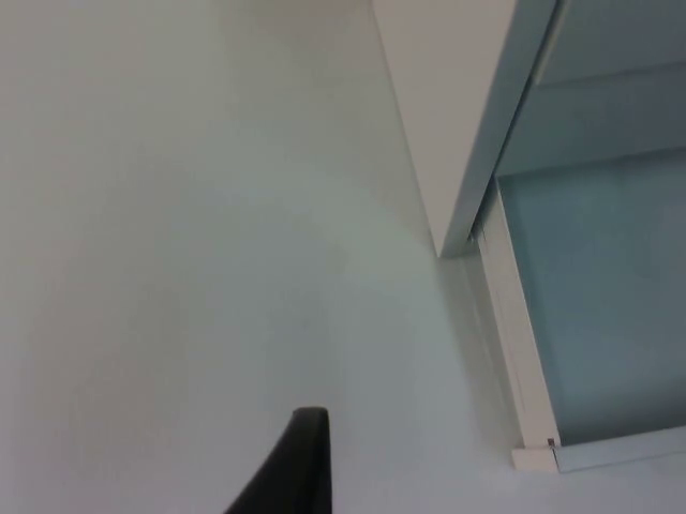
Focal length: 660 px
1. I want to know how far the spot at (599,118) is from the camera. Use a full sentence.
Along the camera's viewing axis, the spot at (599,118) is 31.4 centimeters out.
2. which is nearer, the spot at (183,17) or the spot at (657,338)
Use a full sentence.
Checking the spot at (183,17) against the spot at (657,338), the one with less depth is the spot at (657,338).
3. i need the depth for the spot at (318,335)
Use a full sentence.
The camera is separated from the spot at (318,335) by 42.1 centimeters.
